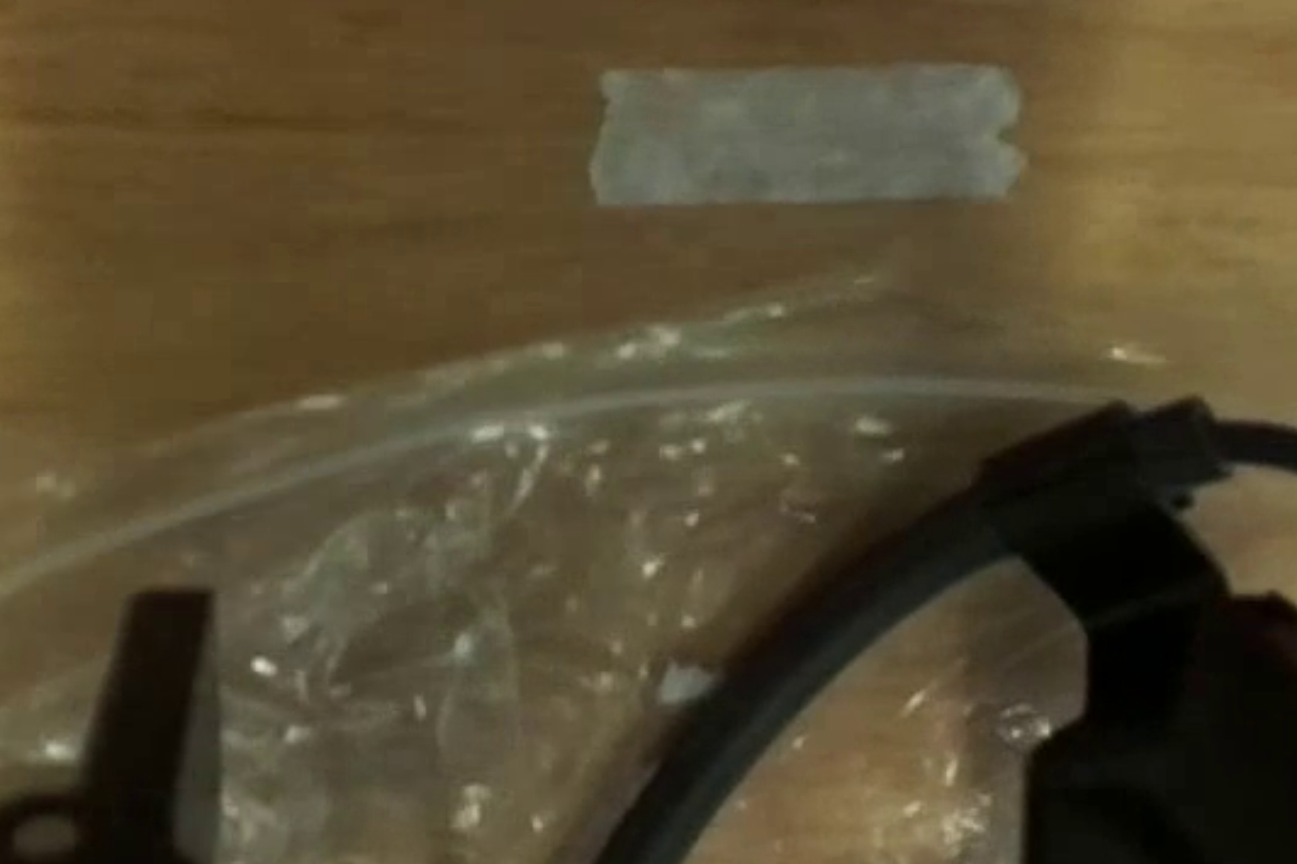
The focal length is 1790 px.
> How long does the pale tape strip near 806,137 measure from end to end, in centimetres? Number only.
4
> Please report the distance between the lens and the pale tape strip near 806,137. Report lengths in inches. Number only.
7
